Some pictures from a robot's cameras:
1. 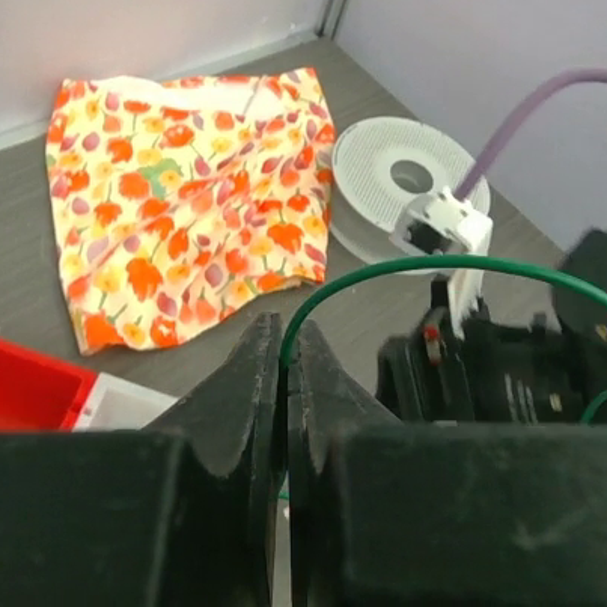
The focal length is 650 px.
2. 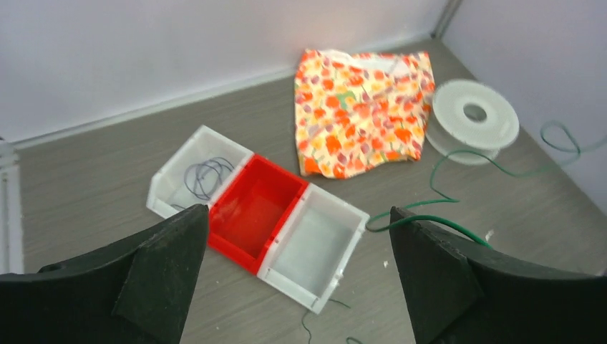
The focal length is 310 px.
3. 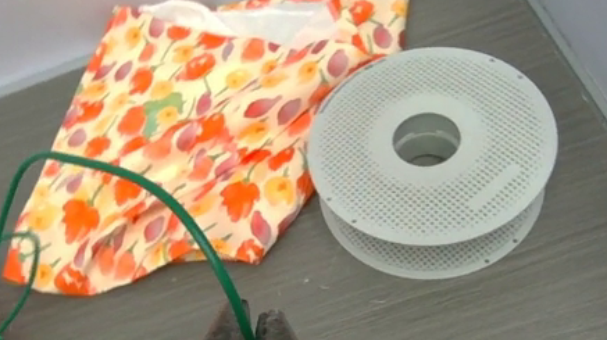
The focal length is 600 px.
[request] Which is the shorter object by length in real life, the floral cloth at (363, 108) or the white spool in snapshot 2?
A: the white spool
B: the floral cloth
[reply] A: the white spool
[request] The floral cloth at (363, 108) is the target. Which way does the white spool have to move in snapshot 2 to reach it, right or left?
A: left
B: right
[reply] A: left
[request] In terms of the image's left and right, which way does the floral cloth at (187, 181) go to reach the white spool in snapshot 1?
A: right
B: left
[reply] A: right
